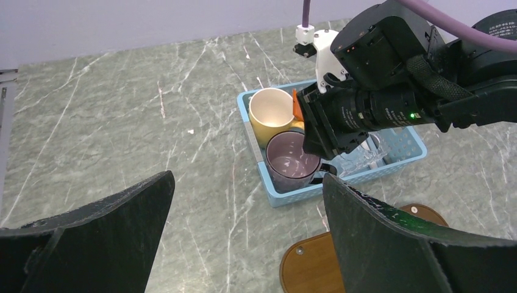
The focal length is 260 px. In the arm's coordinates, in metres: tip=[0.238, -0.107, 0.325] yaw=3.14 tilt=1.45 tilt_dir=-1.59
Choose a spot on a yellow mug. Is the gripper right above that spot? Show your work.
Yellow mug: pixel (272, 117)
Spot straight below the gripper: (231, 265)
Error right in the picture ≈ 0.055 m
Error up in the picture ≈ 0.226 m
Picture right, in the arm's axes = (cos(yaw), sin(yaw)) = (cos(3.14), sin(3.14)) = (-1.000, 0.002)
Picture up, in the arm's axes = (-sin(yaw), cos(yaw)) = (-0.002, -1.000)
Move = error right × picture right + error up × picture up = 0.055 × (-1.000, 0.002) + 0.226 × (-0.002, -1.000) = (-0.055, -0.226) m
New position = tip + move = (0.238, -0.107) + (-0.055, -0.226) = (0.183, -0.333) m
Distance to move = √((-0.055)² + (-0.226)²) = 0.233 m
Lined up (within 0.02 m)? 0.233 ≥ 0.02, so no
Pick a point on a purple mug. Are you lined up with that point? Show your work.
Purple mug: pixel (293, 165)
Spot straight below the gripper: (231, 265)
Error right in the picture ≈ 0.099 m
Error up in the picture ≈ 0.161 m
Picture right, in the arm's axes = (cos(yaw), sin(yaw)) = (cos(3.14), sin(3.14)) = (-1.000, 0.002)
Picture up, in the arm's axes = (-sin(yaw), cos(yaw)) = (-0.002, -1.000)
Move = error right × picture right + error up × picture up = 0.099 × (-1.000, 0.002) + 0.161 × (-0.002, -1.000) = (-0.099, -0.161) m
New position = tip + move = (0.238, -0.107) + (-0.099, -0.161) = (0.139, -0.268) m
Distance to move = √((-0.099)² + (-0.161)²) = 0.189 m
Lined up (within 0.02 m)? 0.189 ≥ 0.02, so no
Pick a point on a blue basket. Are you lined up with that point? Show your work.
Blue basket: pixel (408, 149)
Spot straight below the gripper: (231, 265)
Error right in the picture ≈ 0.314 m
Error up in the picture ≈ 0.194 m
Picture right, in the arm's axes = (cos(yaw), sin(yaw)) = (cos(3.14), sin(3.14)) = (-1.000, 0.002)
Picture up, in the arm's axes = (-sin(yaw), cos(yaw)) = (-0.002, -1.000)
Move = error right × picture right + error up × picture up = 0.314 × (-1.000, 0.002) + 0.194 × (-0.002, -1.000) = (-0.314, -0.193) m
New position = tip + move = (0.238, -0.107) + (-0.314, -0.193) = (-0.076, -0.300) m
Distance to move = √((-0.314)² + (-0.193)²) = 0.369 m
Lined up (within 0.02 m)? 0.369 ≥ 0.02, so no
